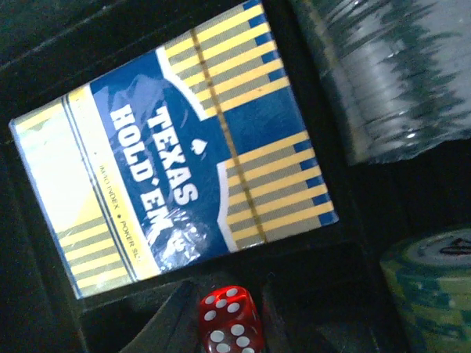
Q1. How much farther forward along the tool axis is the blue-and-yellow card deck than the fingertips (centimeters)? Answer in JSON.
A1. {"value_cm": 1.3}

Q2. Distance of the red die from the gripper fingertips (centimeters)? Answer in JSON.
A2. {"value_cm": 1.3}

Q3. Calculate the gripper-frame translation, excluding approach, that aligns the gripper with the blue-and-yellow card deck. I need it in centimeters. Answer in JSON. Use signs: + is left and down.
A3. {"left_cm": 1.6, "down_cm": -3.9}

